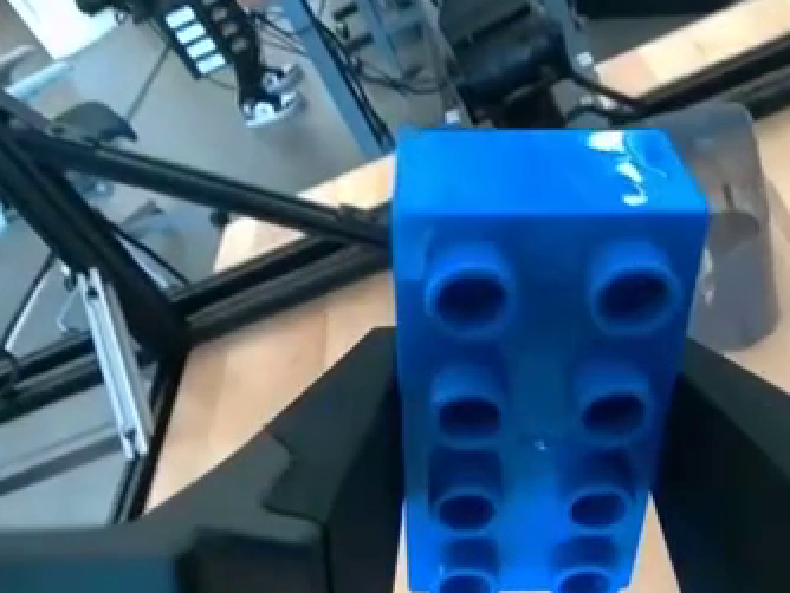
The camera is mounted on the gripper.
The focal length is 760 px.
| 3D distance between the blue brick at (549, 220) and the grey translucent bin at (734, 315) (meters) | 0.367 |
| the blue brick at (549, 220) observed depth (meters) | 0.074 |
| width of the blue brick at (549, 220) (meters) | 0.030 |
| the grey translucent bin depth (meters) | 0.410 |
